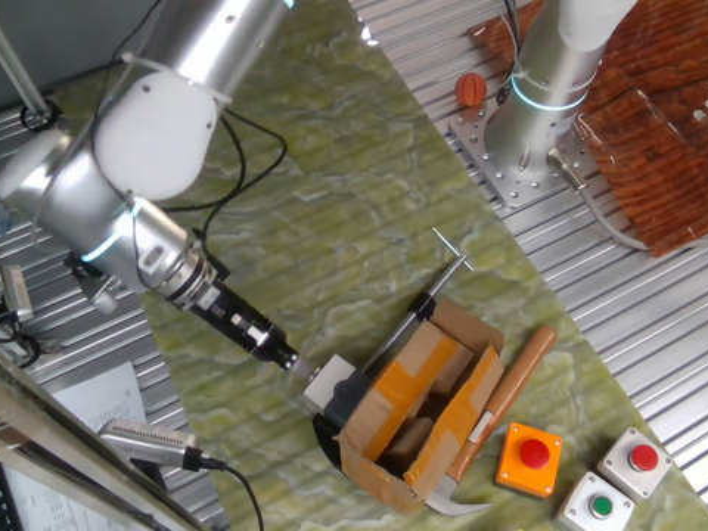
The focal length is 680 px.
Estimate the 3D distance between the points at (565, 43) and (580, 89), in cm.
11.2
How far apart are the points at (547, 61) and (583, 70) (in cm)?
5.6
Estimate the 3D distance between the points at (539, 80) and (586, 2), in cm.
17.0
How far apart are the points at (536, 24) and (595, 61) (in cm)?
10.4
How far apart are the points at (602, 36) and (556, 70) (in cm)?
8.0
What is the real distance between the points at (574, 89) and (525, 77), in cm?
7.6
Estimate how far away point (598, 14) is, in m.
0.90
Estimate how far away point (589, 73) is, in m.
1.02
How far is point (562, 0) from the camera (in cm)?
89.3
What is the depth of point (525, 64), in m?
1.04
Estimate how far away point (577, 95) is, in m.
1.06
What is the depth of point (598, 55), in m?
1.00
